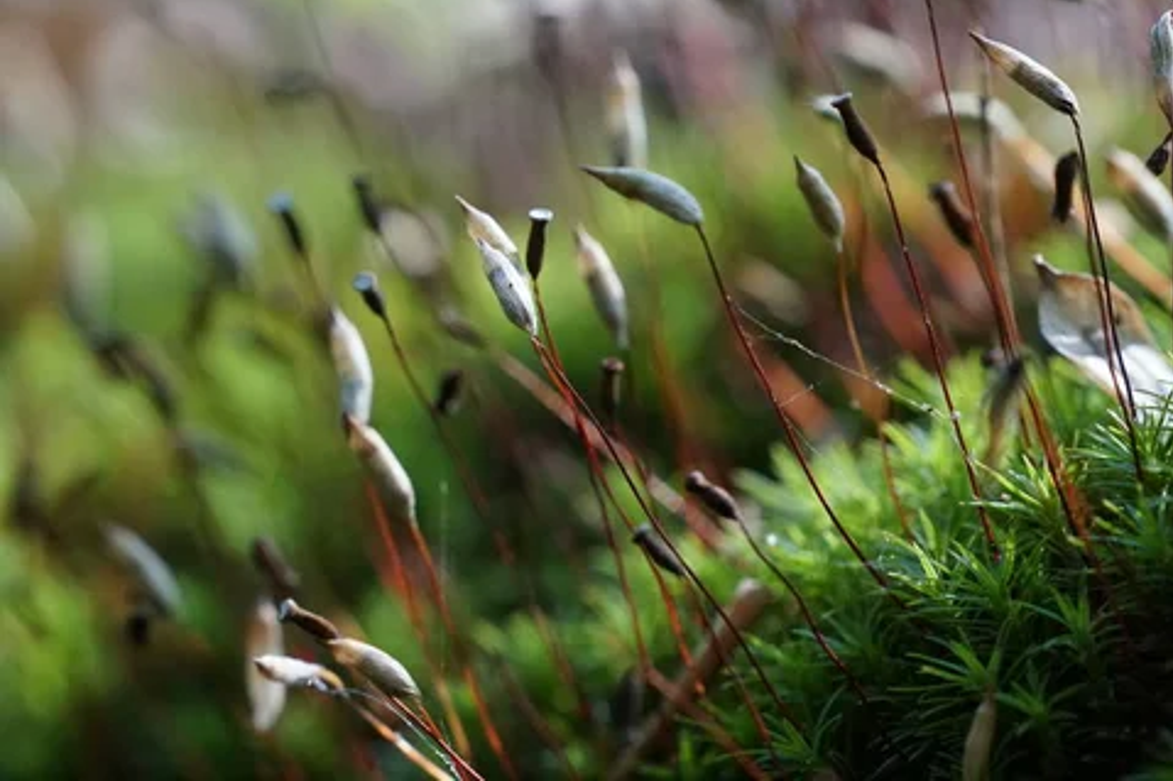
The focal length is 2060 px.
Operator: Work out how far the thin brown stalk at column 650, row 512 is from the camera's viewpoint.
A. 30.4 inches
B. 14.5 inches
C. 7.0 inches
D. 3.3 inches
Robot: D.
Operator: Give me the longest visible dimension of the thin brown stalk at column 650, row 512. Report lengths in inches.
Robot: 0.8 inches
